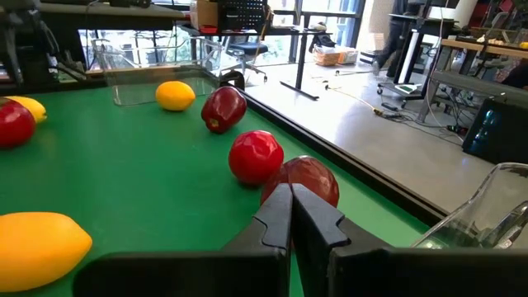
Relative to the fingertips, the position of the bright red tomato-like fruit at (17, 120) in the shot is higher.
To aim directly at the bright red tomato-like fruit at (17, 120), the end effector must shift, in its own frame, down.
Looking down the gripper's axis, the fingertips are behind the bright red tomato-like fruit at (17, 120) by 0.250 metres.
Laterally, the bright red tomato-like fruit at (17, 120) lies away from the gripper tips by 0.353 metres to the left.
